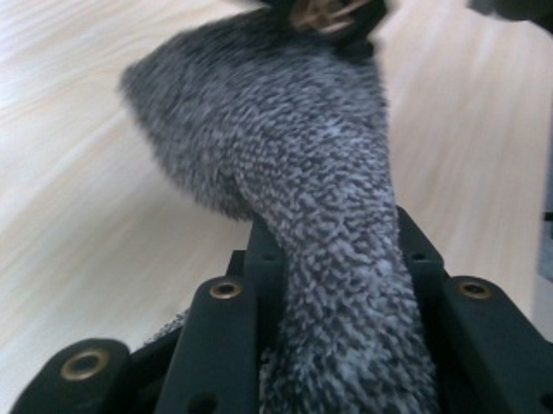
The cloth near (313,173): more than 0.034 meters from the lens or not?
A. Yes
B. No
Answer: A.
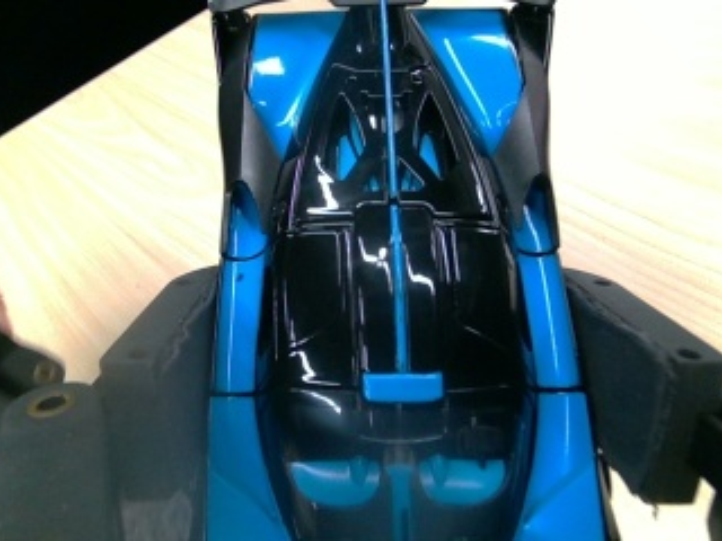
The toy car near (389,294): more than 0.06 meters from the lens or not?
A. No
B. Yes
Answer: B.
